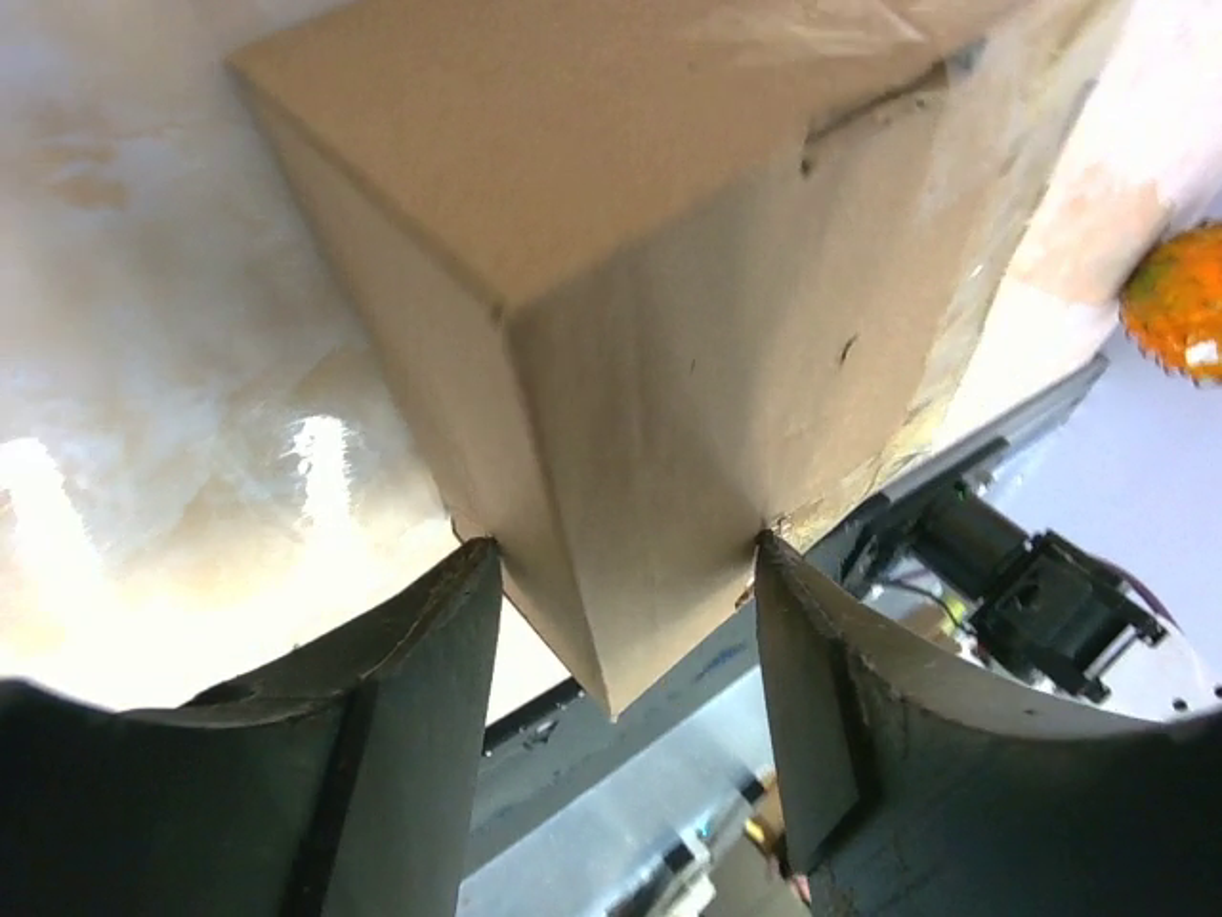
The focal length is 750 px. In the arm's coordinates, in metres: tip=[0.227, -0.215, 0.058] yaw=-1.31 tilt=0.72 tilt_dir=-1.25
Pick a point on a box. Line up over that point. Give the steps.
Box: pixel (673, 256)
Going straight down, the gripper lands at: (625, 555)
Gap right in the image ≈ -0.012 m, after correcting for the viewing angle (in raw pixels, the point is right of the landing spot)
Gap up in the image ≈ 0.084 m
Image right, in the arm's axes = (cos(yaw), sin(yaw)) = (cos(-1.31), sin(-1.31)) = (0.258, -0.966)
Image up, in the arm's axes = (-sin(yaw), cos(yaw)) = (0.966, 0.258)
Move = gap right × image right + gap up × image up = -0.012 × (0.258, -0.966) + 0.084 × (0.966, 0.258) = (0.078, 0.033) m
New position = tip + move = (0.227, -0.215) + (0.078, 0.033) = (0.305, -0.182) m
Distance to move = √(0.078² + 0.033²) = 0.085 m
Lined up to begin with (within 0.02 m)? 0.085 ≥ 0.02, so no
